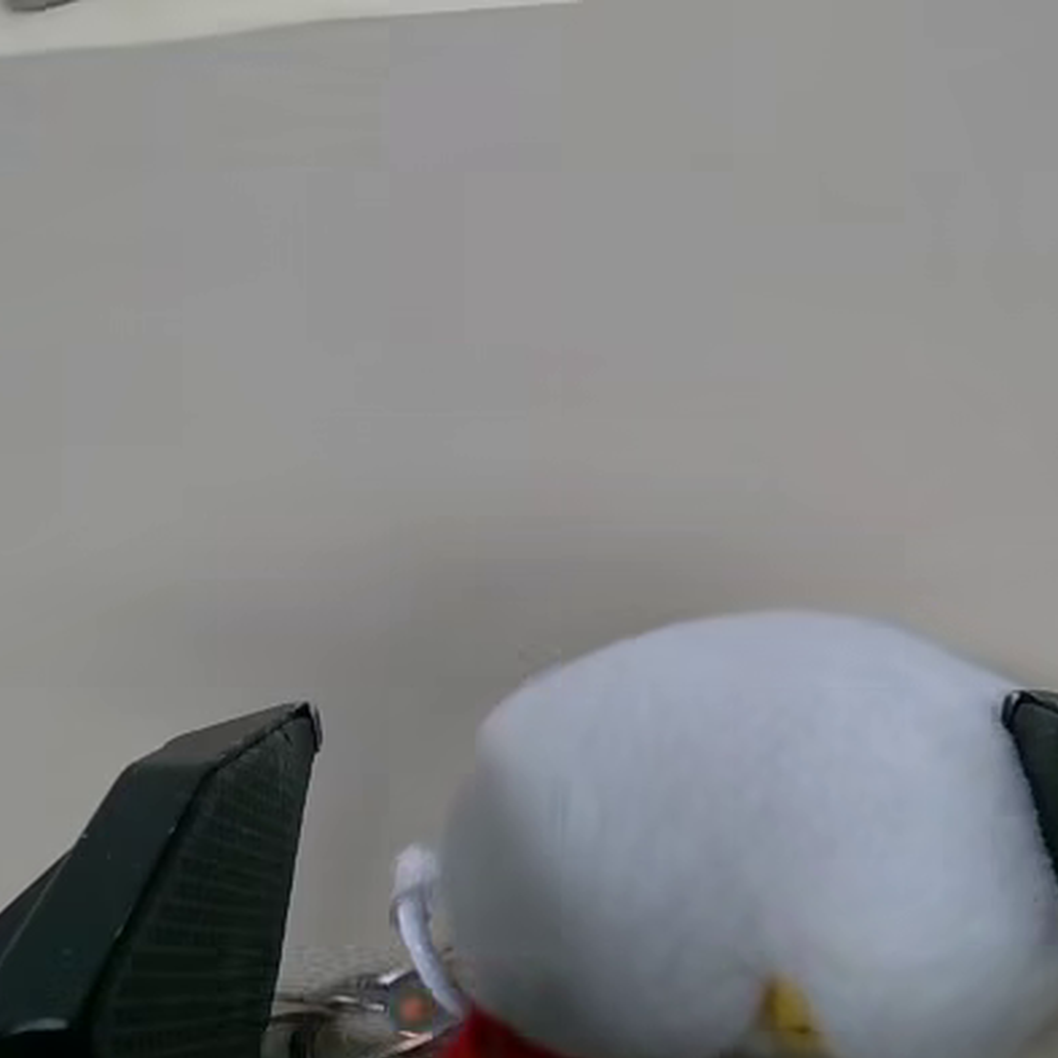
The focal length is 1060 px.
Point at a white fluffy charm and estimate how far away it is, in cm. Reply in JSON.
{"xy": [763, 847], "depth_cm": 9.7}
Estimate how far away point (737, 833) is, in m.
0.098
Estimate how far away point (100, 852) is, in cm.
6.8
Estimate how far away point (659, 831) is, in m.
0.099
